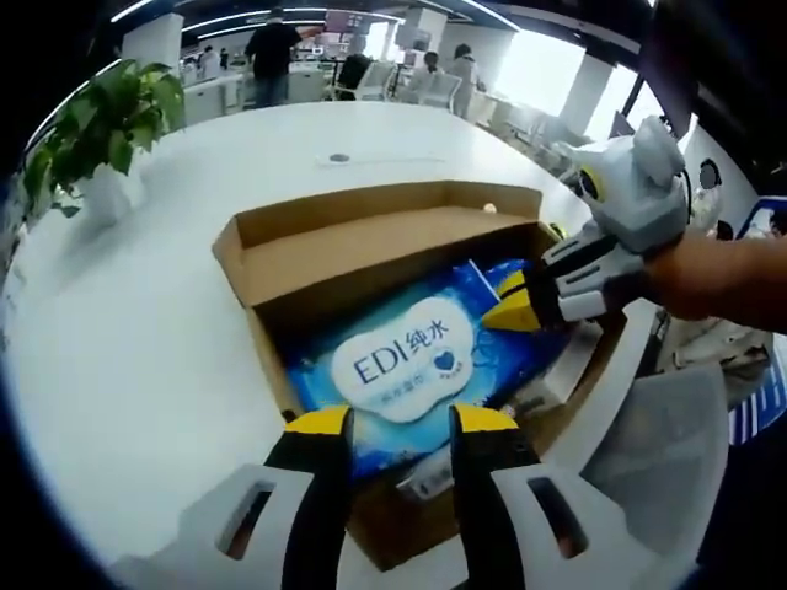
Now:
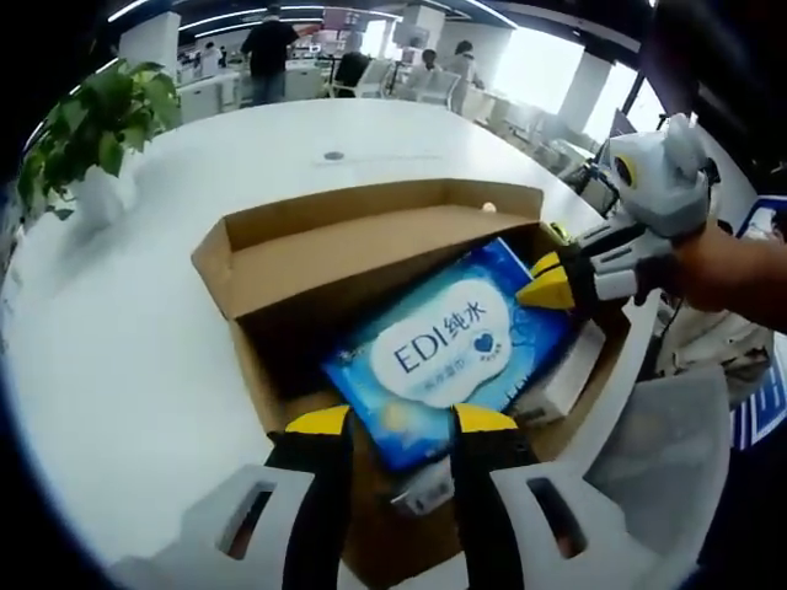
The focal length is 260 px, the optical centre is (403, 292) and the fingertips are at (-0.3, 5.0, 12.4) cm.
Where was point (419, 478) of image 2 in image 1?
[422, 466]
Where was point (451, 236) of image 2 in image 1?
[454, 234]
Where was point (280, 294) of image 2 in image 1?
[295, 284]
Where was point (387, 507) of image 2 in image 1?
[393, 491]
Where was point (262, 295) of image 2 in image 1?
[276, 286]
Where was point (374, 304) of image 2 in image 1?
[372, 300]
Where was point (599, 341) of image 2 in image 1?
[595, 336]
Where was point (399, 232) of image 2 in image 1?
[404, 231]
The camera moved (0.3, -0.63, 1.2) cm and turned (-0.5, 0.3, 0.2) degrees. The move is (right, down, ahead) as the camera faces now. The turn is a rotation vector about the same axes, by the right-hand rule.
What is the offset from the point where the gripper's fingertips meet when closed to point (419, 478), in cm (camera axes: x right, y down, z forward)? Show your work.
In image 1: (422, 466)
Lens distortion: too large to triangulate
Estimated depth ≈ 13.5 cm
Right of the camera ≈ 1.1 cm
Down from the camera ≈ 11.9 cm
Offset = (right, down, depth) - fingertips = (1.1, 11.9, 13.5) - (-0.3, 5.0, 12.4) = (1.4, 6.9, 1.1) cm
If I closed now, would that point be between the fingertips? no
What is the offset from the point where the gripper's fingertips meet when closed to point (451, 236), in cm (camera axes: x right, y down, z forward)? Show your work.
In image 1: (454, 234)
Lens distortion: small
With the camera's turn undone = (454, 234) rotated by (0.5, -0.3, -0.2) degrees = (452, 231)
Shift in y = 231 - 236 = -5 px, too small to triangulate
Estimated depth ≈ 20.3 cm
Right of the camera ≈ 3.9 cm
Down from the camera ≈ -4.5 cm
Offset = (right, down, depth) - fingertips = (3.9, -4.5, 20.3) - (-0.3, 5.0, 12.4) = (4.2, -9.5, 7.9) cm
If I closed now, would that point be between the fingertips? no
